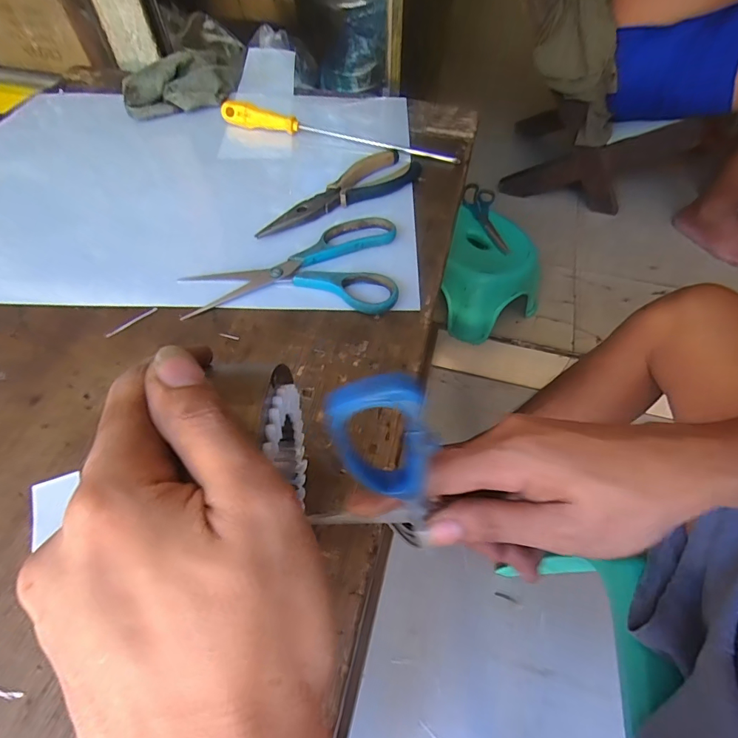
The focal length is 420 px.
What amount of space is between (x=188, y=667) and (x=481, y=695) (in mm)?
819

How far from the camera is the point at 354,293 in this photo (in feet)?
1.21

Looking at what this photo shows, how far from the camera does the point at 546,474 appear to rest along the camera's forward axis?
194mm

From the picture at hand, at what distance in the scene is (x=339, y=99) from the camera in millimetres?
599

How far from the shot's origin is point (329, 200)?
41.6cm

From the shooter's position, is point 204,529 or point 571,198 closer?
point 204,529

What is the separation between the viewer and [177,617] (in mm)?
102

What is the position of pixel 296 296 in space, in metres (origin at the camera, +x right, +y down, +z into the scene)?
(-0.064, -0.064, 0.366)

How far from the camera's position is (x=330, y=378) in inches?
12.10

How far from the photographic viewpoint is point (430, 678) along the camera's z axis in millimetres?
725

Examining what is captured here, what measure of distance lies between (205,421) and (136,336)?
0.25 meters

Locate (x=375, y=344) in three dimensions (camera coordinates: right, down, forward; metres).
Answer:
(0.005, -0.020, 0.328)

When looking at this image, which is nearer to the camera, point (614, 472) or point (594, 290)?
point (614, 472)

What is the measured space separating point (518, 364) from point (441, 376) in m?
0.20

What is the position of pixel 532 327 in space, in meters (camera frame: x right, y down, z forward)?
(0.385, -0.097, 0.980)

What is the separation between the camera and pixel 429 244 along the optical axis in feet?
1.32

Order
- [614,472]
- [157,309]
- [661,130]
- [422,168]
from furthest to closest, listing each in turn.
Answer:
[661,130]
[422,168]
[157,309]
[614,472]

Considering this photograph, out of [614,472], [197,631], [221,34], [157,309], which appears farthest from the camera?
[221,34]

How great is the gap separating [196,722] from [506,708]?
82.3 centimetres

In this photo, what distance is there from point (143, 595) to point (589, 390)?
22.14 inches

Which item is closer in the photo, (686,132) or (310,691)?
(310,691)

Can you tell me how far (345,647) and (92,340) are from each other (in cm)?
29.1

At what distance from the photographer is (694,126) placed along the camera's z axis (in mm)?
1009
